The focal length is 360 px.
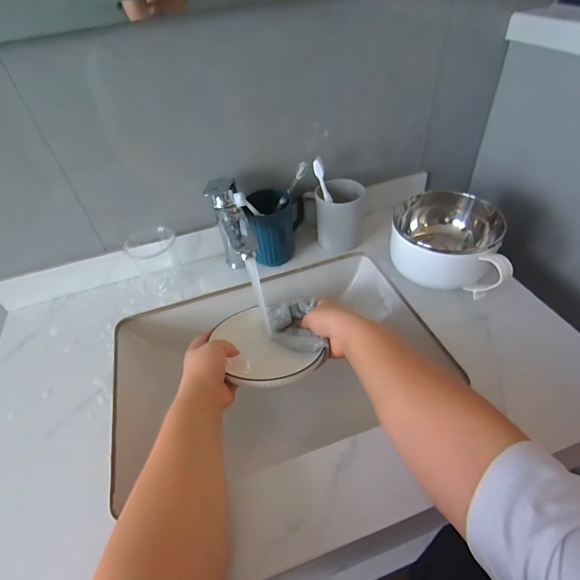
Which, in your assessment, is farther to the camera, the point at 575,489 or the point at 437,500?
the point at 437,500

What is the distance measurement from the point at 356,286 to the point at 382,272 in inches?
2.65

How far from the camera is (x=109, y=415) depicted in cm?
46.1

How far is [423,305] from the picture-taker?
554mm

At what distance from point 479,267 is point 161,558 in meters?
0.49

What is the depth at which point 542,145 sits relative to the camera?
2.003 ft

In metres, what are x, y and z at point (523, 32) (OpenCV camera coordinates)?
(0.356, -0.394, 0.553)

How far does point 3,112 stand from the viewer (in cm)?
45.2

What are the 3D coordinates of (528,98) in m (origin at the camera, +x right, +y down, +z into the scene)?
(0.394, -0.317, 0.600)

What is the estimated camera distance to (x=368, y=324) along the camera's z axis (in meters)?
0.47

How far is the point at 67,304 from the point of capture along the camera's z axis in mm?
611

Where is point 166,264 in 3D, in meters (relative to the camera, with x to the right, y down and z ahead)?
(-0.203, -0.041, 0.595)

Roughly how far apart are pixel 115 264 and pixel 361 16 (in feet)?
1.79

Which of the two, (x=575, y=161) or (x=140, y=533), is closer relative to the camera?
(x=140, y=533)

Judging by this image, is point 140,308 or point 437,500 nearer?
point 437,500

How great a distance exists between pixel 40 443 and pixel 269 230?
418 millimetres

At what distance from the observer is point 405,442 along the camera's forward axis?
1.222 ft

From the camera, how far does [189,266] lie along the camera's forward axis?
2.097 ft

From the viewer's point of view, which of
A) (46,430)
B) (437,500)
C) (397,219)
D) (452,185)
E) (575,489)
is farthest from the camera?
(452,185)

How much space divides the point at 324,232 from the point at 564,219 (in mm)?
405

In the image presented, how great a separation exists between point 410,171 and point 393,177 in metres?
0.04

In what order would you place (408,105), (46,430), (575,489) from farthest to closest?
(408,105), (46,430), (575,489)

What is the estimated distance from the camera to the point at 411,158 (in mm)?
688
